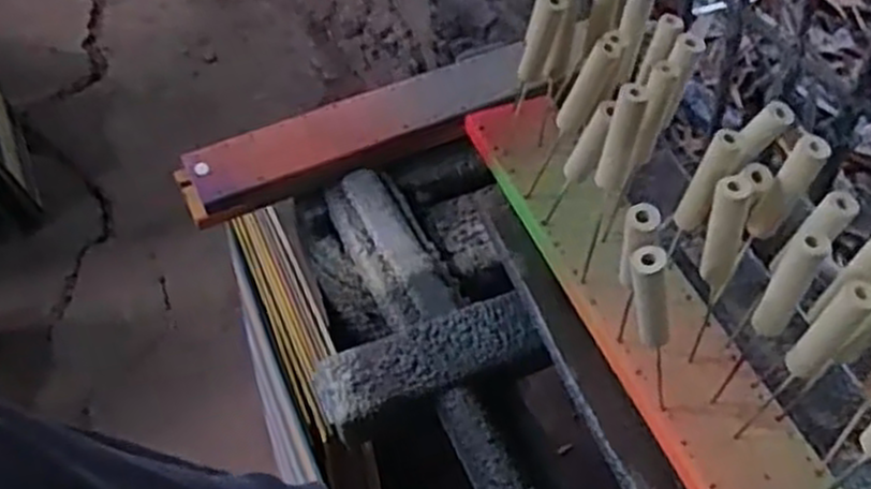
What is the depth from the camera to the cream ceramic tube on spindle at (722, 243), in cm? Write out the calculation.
Opposite edges: (739, 174), (711, 297)
True span parallel to the image plane ≈ 8.1 cm
Span in the image = √((739 - 711)² + (297 - 174)²) = 126 px
Focal length ≈ 850 px
Distance = focal length · true span / span in the image = 850 · 8.1 / 126 = 54.6 cm
